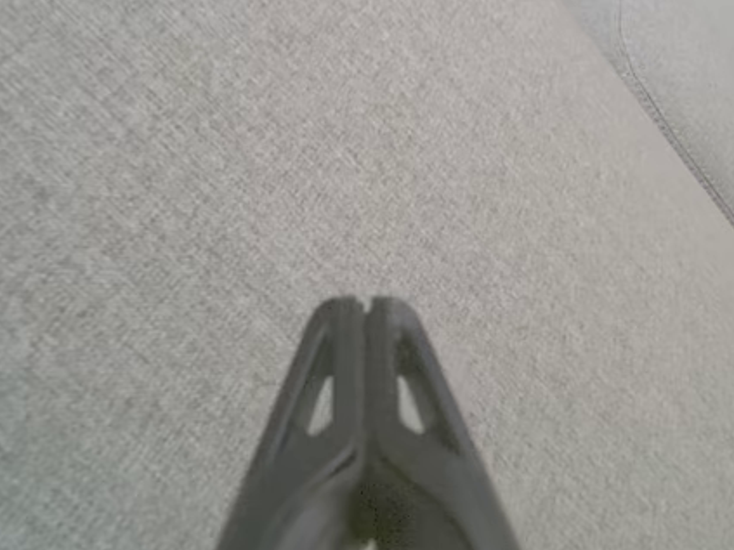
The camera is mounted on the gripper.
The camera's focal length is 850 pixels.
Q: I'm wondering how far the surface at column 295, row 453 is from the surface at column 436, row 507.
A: 1.4 cm
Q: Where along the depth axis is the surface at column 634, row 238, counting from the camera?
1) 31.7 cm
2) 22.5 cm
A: 1
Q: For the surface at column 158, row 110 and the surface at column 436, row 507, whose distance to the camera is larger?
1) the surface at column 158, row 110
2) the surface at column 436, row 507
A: 1
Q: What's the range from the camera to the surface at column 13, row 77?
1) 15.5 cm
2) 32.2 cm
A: 1
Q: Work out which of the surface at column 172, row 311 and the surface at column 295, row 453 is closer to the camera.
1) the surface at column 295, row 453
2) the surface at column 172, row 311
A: 1
